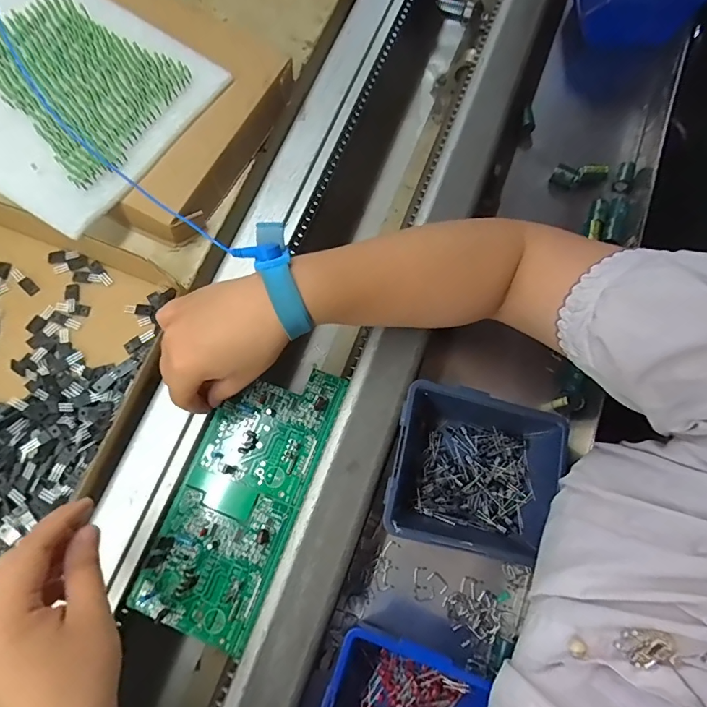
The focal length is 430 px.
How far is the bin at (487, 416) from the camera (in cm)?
35.6
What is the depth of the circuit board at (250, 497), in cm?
34.1
